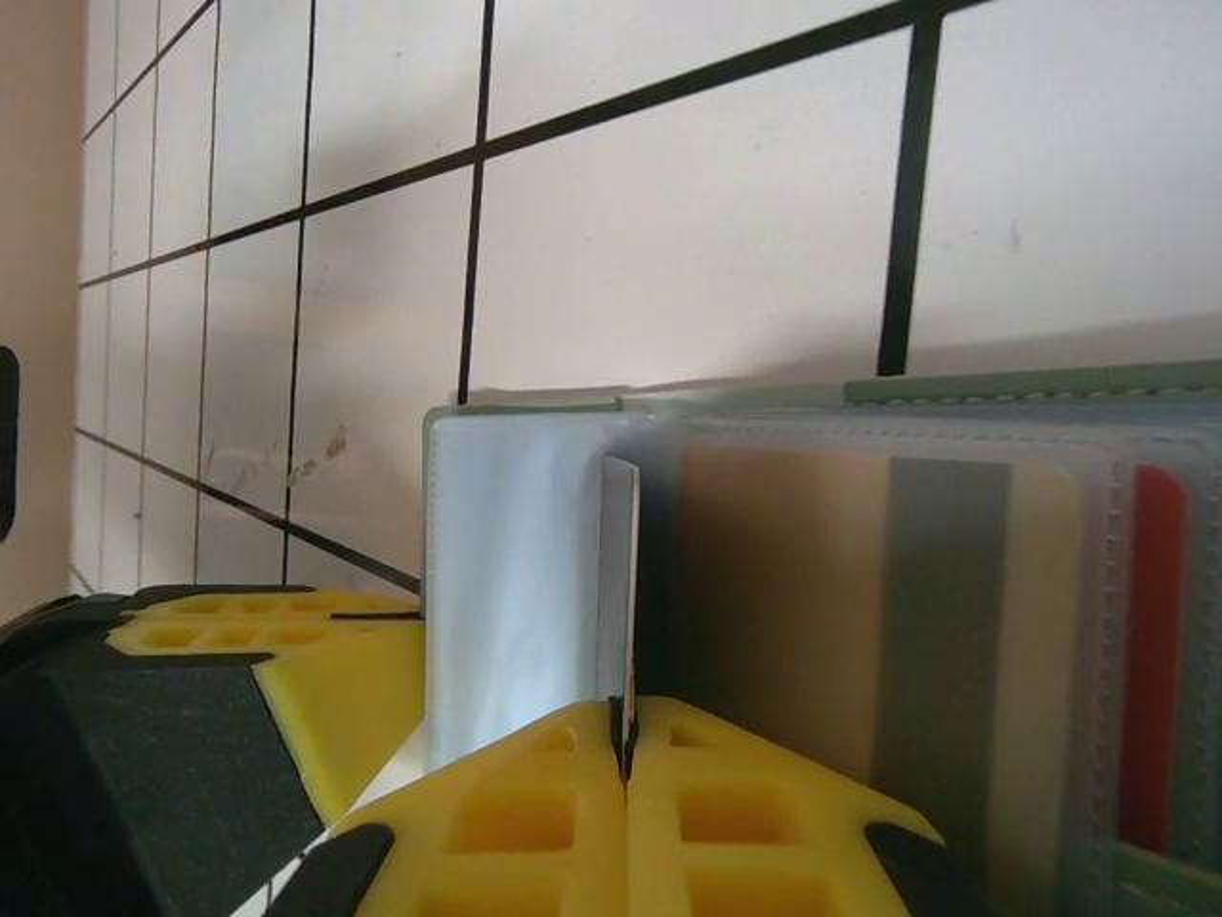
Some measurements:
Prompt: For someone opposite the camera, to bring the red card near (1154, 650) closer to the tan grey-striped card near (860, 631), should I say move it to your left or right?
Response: Right

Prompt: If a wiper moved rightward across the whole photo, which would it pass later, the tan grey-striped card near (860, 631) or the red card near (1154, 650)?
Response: The red card

